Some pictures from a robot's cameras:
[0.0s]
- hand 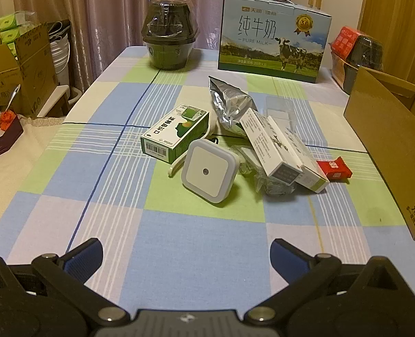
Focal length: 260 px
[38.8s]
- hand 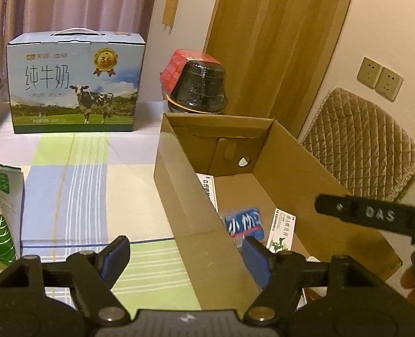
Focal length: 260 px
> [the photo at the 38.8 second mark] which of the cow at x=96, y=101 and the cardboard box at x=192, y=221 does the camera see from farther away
the cow
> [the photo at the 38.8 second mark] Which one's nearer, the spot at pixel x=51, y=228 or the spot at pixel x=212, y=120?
the spot at pixel x=51, y=228
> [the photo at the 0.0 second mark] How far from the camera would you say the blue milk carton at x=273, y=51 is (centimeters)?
58.6 cm
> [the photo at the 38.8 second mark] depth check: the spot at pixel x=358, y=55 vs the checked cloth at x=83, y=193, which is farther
the spot at pixel x=358, y=55
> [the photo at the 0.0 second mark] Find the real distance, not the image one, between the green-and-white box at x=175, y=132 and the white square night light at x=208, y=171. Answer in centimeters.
9.8 cm
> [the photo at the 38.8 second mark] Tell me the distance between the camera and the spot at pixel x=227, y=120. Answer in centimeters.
41.6 cm
